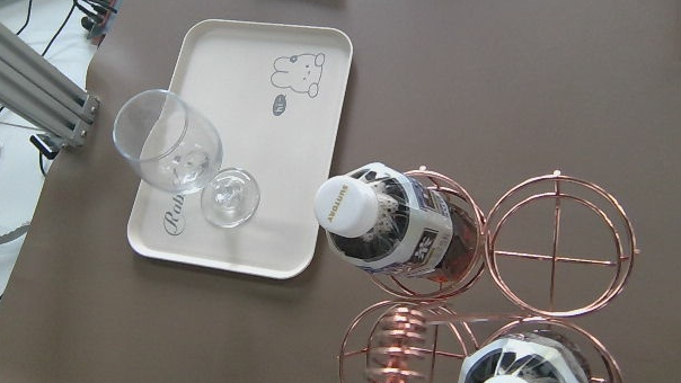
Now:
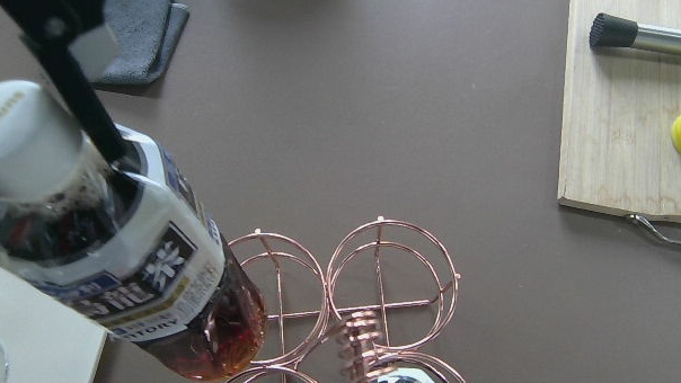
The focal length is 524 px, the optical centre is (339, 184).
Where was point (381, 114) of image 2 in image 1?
out of view
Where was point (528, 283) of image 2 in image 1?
[662, 116]
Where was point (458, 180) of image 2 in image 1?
[599, 41]
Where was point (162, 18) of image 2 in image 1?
out of view
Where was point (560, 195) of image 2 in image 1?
out of view
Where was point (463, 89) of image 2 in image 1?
out of view
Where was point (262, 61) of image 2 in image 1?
out of view
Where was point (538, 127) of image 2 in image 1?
out of view
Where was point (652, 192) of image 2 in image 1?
out of view
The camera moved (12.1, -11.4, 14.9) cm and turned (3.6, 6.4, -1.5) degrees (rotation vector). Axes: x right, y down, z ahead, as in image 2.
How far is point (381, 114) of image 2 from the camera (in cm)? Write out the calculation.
Match in image 1: out of view, so can't triangulate
Estimated depth ≈ 51.9 cm
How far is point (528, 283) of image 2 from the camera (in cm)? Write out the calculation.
Match in image 1: (662, 116)
Lens distortion: small
Without the rotation = (662, 116) rotated by (-3.6, -6.4, 1.5) degrees = (586, 159)
Disparity in y = 159 - 283 = -124 px
Pixels from centre = 159 - 184 = -25 px
Depth = (focal length * move down - pixels from centre * move ahead) / disparity = (524 * (-11.4) - (-25) * 14.9) / (-124) = (-5973.6 - (-372.5)) / (-124) = -5601.1 / (-124) = 45.2 cm
